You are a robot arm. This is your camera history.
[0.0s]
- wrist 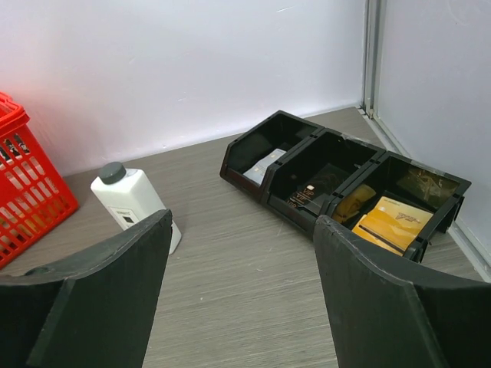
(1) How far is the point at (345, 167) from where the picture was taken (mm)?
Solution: The point at (345, 167) sits about 549 millimetres away.
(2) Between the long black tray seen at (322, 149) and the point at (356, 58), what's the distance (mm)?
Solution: Approximately 283 millimetres.
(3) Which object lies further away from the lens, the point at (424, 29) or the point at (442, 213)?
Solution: The point at (424, 29), it's more distant.
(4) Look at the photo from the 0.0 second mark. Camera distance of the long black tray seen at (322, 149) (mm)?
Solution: Roughly 547 millimetres from the viewpoint.
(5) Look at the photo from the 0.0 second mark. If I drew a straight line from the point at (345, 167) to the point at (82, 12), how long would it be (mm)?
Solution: 589 millimetres
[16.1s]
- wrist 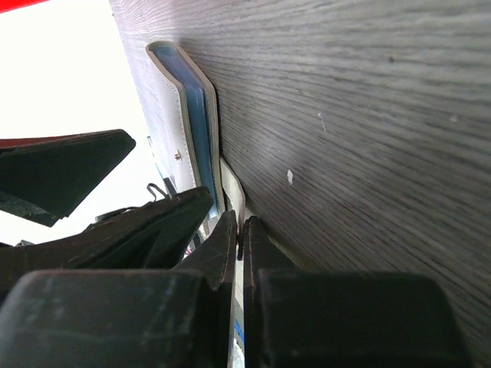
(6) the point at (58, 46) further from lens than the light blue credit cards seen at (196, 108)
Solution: yes
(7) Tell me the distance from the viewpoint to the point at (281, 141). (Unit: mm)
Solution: Depth: 98 millimetres.
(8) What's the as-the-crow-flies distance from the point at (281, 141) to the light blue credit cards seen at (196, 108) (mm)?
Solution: approx 60 millimetres
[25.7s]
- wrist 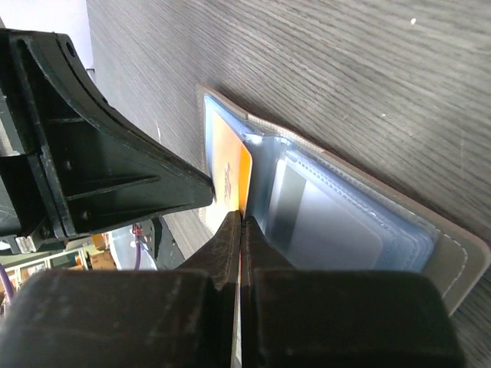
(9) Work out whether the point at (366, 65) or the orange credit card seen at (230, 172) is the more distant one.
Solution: The orange credit card seen at (230, 172), I'd say.
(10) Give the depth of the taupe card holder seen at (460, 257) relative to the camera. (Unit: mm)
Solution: About 78 millimetres from the camera.
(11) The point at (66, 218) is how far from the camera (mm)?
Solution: I'd estimate 152 millimetres.
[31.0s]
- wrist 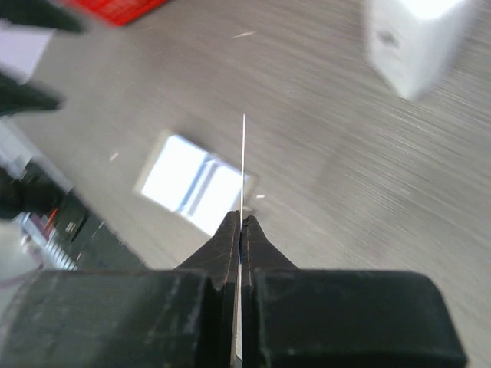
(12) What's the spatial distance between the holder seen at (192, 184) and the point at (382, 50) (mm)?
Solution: Somewhere around 285 millimetres.
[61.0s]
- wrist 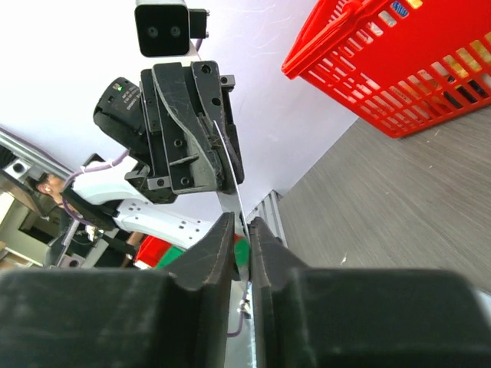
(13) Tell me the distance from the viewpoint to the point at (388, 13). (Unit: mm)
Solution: Its depth is about 342 millimetres.
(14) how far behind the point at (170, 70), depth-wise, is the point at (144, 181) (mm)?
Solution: Estimated 182 millimetres.
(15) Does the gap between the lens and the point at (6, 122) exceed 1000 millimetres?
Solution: no
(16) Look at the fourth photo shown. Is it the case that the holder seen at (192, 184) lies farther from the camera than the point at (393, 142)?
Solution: yes
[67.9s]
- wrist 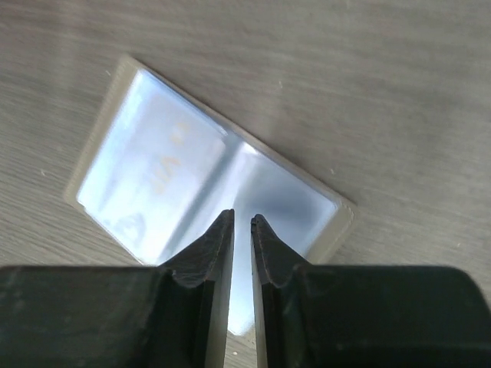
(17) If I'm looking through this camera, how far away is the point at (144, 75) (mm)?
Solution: Depth: 175 millimetres.
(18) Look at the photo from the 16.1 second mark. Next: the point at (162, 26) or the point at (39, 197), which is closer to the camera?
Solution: The point at (39, 197) is nearer.
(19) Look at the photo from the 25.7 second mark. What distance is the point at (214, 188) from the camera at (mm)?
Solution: 181 millimetres or so.
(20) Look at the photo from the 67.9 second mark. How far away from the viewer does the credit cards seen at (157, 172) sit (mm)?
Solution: Roughly 173 millimetres.
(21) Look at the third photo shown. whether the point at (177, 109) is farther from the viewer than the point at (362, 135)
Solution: yes
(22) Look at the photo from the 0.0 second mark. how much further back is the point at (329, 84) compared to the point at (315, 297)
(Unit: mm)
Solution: by 312 millimetres
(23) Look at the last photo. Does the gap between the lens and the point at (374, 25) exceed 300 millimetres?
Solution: no
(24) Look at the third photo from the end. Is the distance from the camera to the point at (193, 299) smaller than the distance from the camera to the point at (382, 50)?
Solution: yes
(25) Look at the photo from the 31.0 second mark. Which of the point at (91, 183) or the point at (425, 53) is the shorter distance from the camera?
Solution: The point at (425, 53), I think.
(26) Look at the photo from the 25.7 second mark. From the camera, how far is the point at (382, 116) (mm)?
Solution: Maybe 92 millimetres.
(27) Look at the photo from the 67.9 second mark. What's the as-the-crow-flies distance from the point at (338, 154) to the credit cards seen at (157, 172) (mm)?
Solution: Around 101 millimetres, point to point.
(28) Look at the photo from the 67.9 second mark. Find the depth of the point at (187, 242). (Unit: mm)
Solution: Roughly 176 millimetres from the viewpoint.
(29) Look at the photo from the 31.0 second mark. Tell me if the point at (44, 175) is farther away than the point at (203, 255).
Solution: yes
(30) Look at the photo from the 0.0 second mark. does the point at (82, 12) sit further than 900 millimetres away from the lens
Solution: no
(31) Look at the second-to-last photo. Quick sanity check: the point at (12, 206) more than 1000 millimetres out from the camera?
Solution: yes
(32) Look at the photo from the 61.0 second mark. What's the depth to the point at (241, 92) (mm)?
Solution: Somewhere near 722 millimetres.
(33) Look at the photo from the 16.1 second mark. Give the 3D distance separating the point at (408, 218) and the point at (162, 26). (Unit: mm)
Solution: I'd say 206 millimetres.
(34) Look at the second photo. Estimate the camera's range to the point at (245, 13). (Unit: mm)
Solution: 92 millimetres or so.
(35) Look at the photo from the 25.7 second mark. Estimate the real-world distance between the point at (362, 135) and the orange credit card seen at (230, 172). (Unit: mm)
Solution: About 71 millimetres apart.
